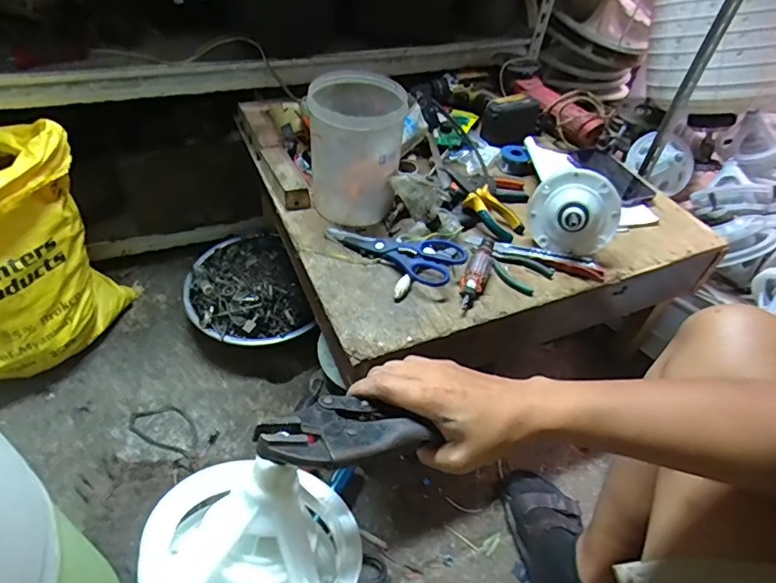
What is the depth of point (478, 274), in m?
0.683
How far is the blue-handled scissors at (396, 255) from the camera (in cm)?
71.8
